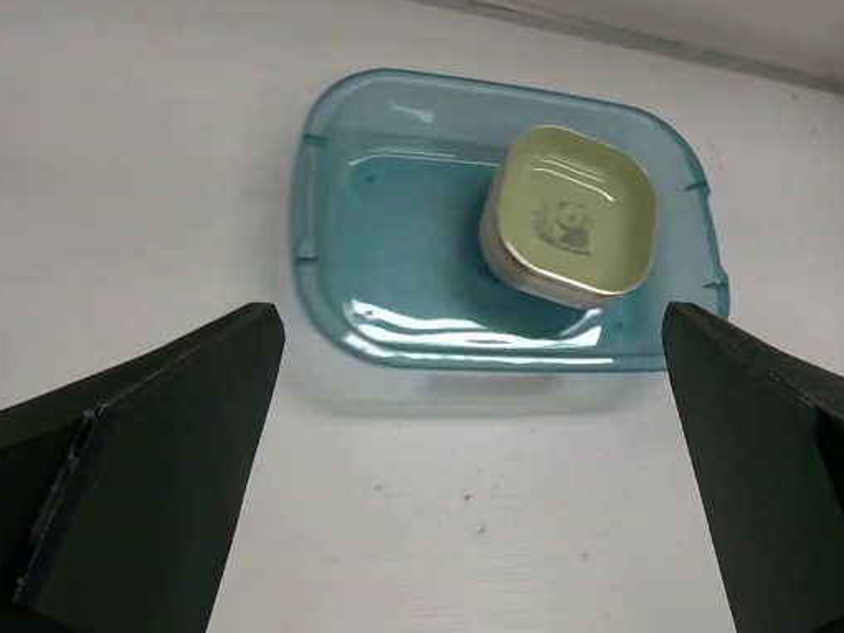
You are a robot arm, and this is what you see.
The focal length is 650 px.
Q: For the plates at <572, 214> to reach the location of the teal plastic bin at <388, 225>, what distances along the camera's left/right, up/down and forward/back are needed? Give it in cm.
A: 16.3 to the left / 1.1 down / 1.2 back
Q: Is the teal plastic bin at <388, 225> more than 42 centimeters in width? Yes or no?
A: No
